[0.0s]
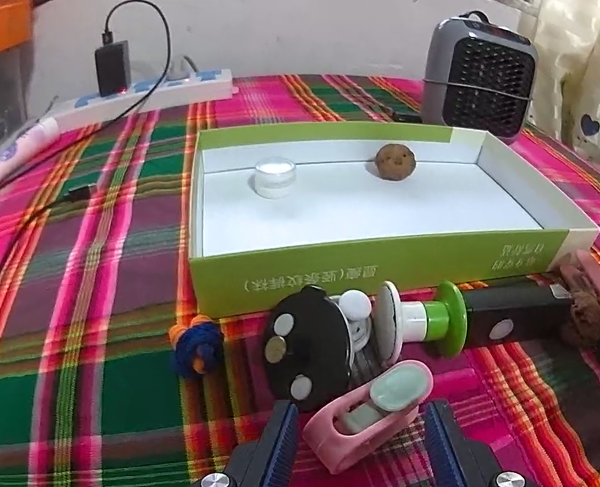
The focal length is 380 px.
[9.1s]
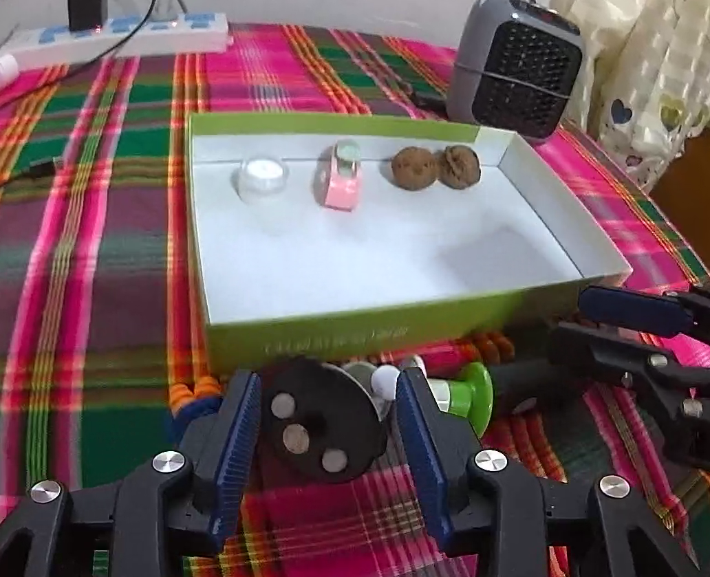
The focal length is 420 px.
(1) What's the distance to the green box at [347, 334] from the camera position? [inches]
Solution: Estimated at 6.3 inches.
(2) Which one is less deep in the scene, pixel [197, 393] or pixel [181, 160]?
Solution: Pixel [197, 393] is closer to the camera.
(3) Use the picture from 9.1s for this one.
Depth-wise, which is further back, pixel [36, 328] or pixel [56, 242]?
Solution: Pixel [56, 242] is deeper.
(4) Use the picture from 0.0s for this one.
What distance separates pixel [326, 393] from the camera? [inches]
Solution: 4.9 inches.
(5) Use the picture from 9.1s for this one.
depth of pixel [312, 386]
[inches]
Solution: Roughly 5.3 inches from the viewpoint.
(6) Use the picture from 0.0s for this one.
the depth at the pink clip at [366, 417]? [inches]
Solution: The camera is 4.4 inches from the pink clip at [366, 417].
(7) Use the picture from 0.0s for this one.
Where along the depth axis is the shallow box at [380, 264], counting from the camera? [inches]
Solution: 6.6 inches from the camera.
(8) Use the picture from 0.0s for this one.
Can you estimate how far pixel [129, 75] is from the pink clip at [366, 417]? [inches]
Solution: It's about 19.2 inches.
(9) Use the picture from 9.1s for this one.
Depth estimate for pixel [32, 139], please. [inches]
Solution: Close to 8.7 inches.
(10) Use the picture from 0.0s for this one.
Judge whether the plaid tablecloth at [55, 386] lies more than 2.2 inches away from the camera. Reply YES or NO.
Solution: YES
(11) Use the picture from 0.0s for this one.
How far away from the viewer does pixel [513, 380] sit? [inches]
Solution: 5.6 inches.
